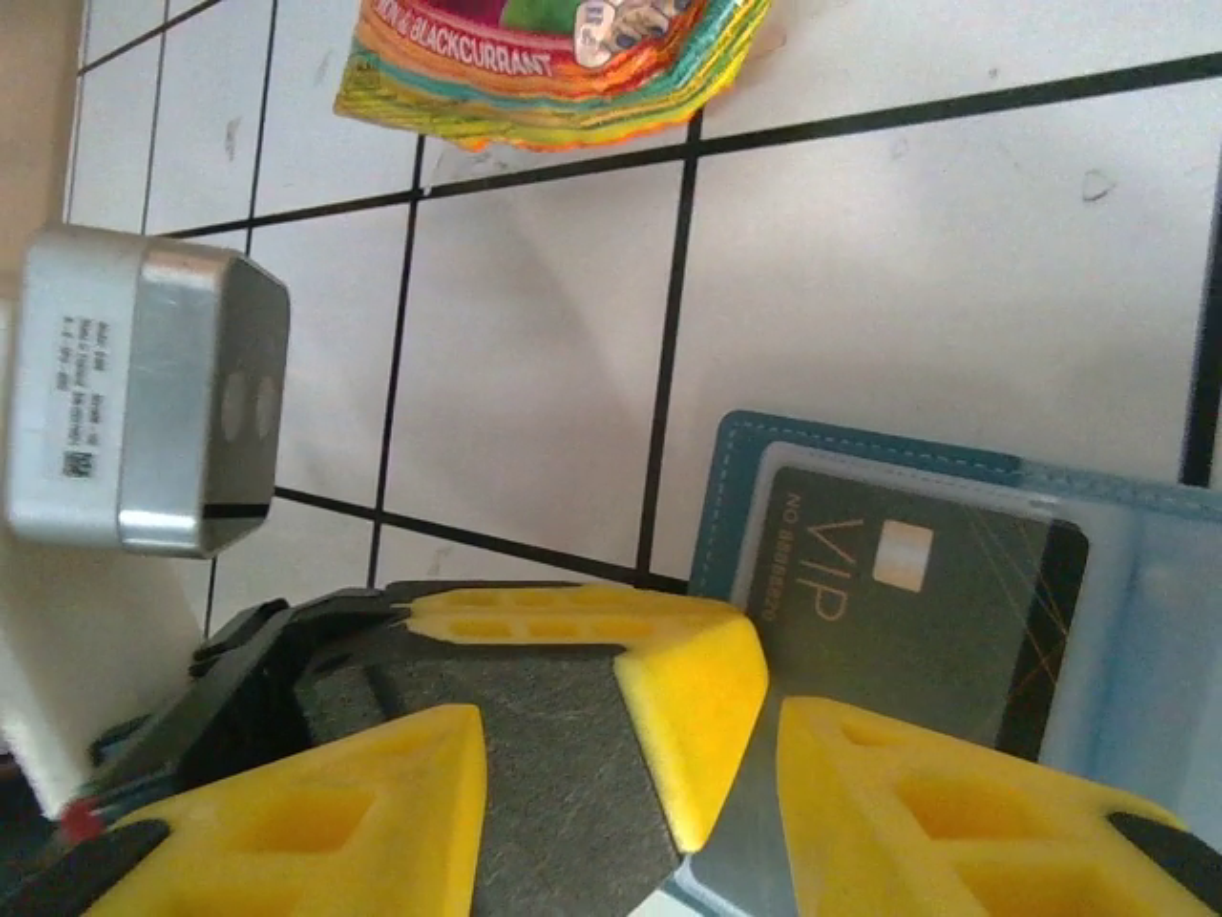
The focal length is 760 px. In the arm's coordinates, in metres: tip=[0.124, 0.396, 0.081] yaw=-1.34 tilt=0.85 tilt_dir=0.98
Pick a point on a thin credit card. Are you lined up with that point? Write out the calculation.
Thin credit card: at (909, 606)
Going straight down, the gripper lands at: (817, 680)
Error right in the image ≈ 0.017 m
Error up in the image ≈ 0.014 m
Image right, in the arm's axes = (cos(yaw), sin(yaw)) = (cos(-1.34), sin(-1.34)) = (0.229, -0.973)
Image up, in the arm's axes = (-sin(yaw), cos(yaw)) = (0.973, 0.229)
Move = error right * image right + error up * image up = 0.017 * (0.229, -0.973) + 0.014 * (0.973, 0.229) = (0.018, -0.013) m
Goal = tip + move = (0.124, 0.396) + (0.018, -0.013) = (0.142, 0.383) m
Length of the move = sqrt(0.018^2 + (-0.013)^2) = 0.022 m
Lined up (within 0.02 m)? 0.022 >= 0.02, so no
